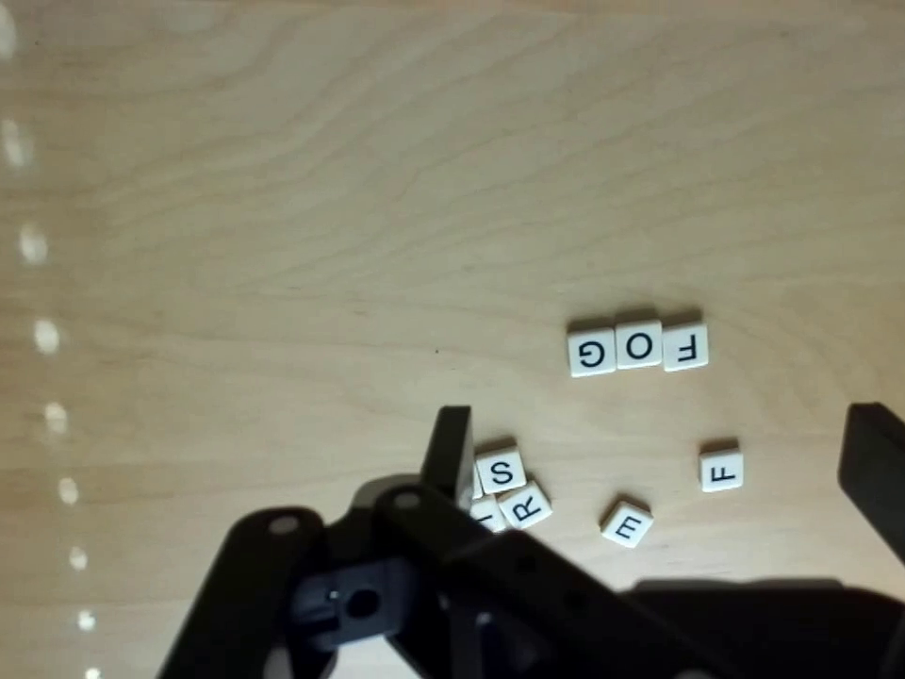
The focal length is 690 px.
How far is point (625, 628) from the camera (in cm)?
7.8
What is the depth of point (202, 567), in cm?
30.1
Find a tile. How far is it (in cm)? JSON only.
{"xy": [688, 355], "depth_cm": 28.0}
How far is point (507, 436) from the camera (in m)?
0.291
